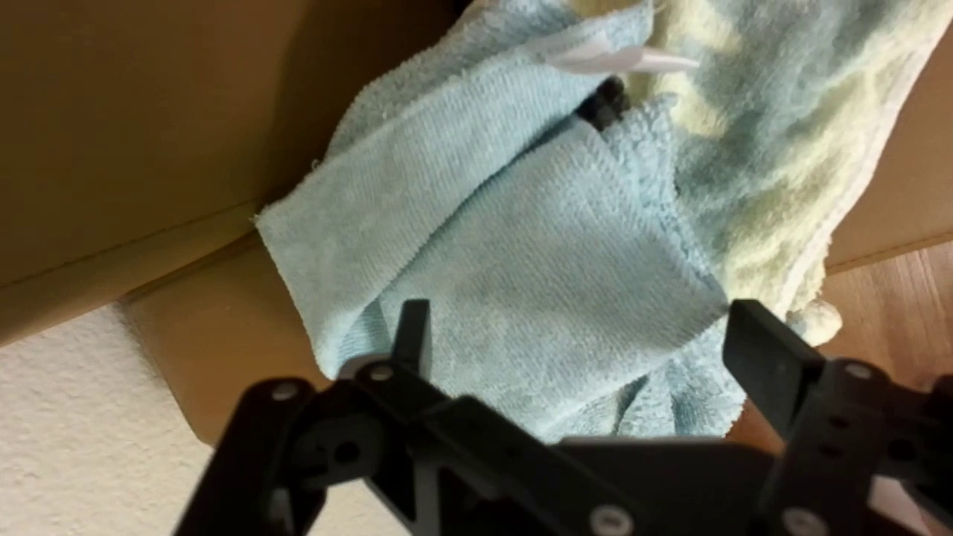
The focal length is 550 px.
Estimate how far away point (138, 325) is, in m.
0.280
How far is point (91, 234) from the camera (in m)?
0.164
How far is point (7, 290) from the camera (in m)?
0.150
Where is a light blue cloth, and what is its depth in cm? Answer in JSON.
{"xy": [474, 205], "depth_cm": 17.4}
